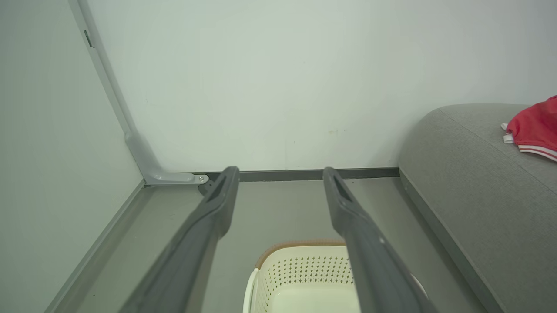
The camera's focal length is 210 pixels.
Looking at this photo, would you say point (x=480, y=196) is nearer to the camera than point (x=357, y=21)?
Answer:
Yes
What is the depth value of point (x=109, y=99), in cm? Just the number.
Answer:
56.8
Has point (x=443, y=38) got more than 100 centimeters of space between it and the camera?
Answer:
No
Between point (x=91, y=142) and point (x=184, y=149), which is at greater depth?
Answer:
point (x=184, y=149)
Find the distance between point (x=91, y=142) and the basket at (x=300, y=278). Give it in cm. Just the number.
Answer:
62.1
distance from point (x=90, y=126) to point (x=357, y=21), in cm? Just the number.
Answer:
72.2
